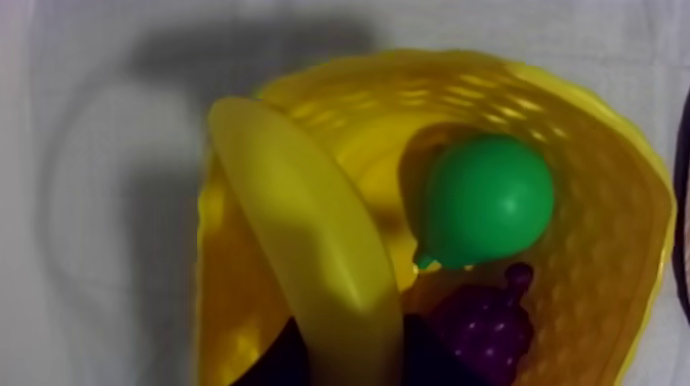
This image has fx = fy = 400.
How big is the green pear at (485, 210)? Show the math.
Actual size ≈ 6.6 cm
Edge pixels: (485, 134), (485, 261)
Size in the image = 261 − 134 = 127 px
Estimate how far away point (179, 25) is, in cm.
24.0
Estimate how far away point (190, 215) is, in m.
0.269
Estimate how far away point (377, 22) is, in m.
0.229
